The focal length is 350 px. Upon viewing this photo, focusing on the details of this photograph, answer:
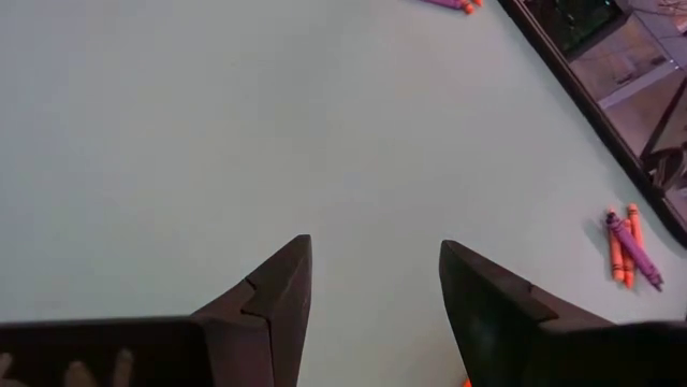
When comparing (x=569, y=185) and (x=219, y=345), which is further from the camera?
(x=569, y=185)

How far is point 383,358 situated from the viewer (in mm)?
212

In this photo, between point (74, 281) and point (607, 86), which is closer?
point (74, 281)

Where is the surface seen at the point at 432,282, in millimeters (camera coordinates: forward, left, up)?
(251, -59, -63)

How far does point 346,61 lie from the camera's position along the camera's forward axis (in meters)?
0.30

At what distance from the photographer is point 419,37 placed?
364mm

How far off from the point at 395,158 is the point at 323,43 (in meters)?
0.12

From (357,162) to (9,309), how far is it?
0.20 m

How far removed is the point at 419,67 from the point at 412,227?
0.17 metres

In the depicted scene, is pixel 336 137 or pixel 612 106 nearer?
pixel 336 137

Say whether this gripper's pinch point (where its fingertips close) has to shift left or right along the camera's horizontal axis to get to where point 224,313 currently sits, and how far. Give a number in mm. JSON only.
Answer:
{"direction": "left", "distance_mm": 32}

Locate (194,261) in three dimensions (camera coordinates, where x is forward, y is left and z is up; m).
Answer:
(0.184, 0.082, -0.035)

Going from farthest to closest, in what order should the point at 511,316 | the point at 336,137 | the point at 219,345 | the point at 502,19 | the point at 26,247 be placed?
1. the point at 502,19
2. the point at 336,137
3. the point at 26,247
4. the point at 511,316
5. the point at 219,345

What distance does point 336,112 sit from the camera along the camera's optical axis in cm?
27.1

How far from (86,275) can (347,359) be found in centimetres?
14.0

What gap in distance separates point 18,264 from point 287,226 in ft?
0.41

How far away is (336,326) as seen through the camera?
0.21 meters

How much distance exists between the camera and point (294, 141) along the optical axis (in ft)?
0.80

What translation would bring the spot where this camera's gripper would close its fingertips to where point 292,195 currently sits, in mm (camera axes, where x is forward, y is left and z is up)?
(117, 48, 19)

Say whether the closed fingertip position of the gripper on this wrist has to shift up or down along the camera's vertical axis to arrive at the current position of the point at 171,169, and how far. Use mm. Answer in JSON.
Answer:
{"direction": "up", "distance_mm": 33}

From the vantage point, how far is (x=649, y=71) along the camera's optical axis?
2.31 m

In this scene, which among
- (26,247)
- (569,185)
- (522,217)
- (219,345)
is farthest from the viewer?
(569,185)

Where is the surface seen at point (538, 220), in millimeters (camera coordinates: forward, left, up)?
(338, -183, -25)

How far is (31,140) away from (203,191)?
3.26 inches

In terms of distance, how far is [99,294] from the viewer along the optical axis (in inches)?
6.29

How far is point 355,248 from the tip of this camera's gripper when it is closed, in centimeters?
12.5

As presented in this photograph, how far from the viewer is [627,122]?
8.361 ft
